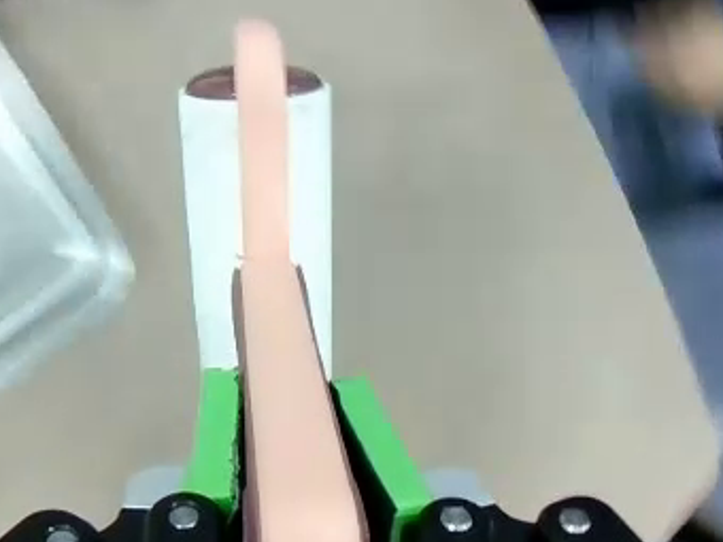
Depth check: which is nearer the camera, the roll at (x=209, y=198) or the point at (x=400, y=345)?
roll at (x=209, y=198)
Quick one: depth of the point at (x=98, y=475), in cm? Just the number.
44.2
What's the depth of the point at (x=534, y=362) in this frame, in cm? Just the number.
57.4
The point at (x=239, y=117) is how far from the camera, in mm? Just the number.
177
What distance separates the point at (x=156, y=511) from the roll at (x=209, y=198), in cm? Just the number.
10.7
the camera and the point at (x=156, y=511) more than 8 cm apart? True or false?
True.
